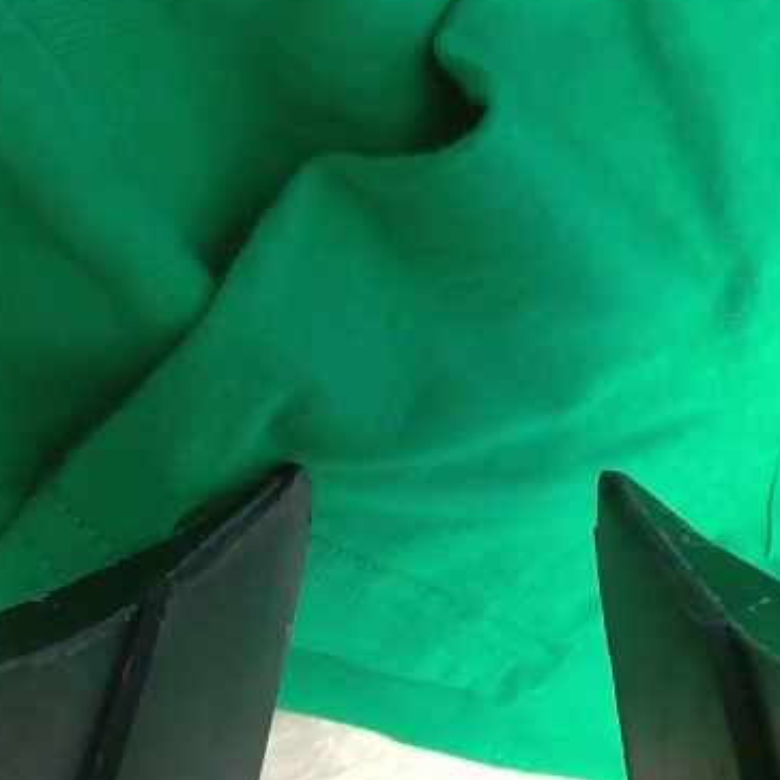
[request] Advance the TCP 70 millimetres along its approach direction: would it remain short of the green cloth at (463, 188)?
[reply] No
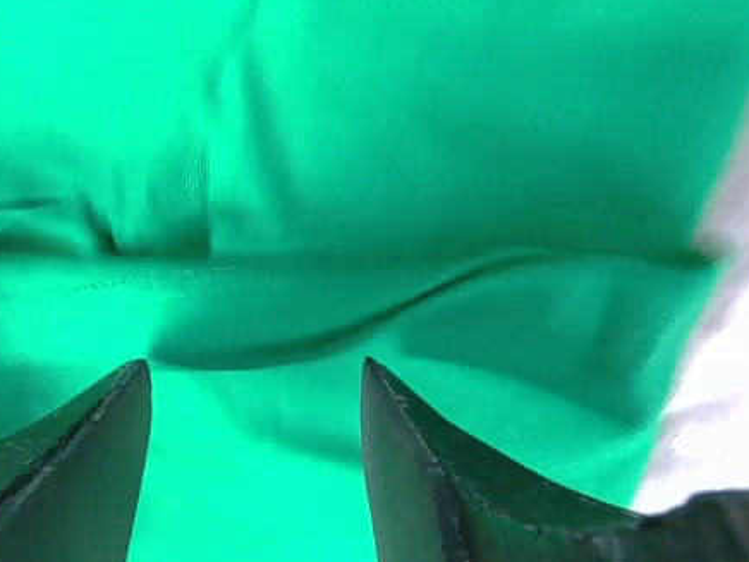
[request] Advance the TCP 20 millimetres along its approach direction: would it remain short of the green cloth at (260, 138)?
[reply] Yes
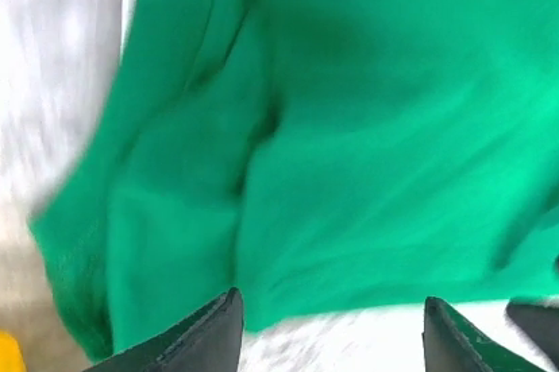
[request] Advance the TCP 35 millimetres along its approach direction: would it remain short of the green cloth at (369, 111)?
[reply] Yes
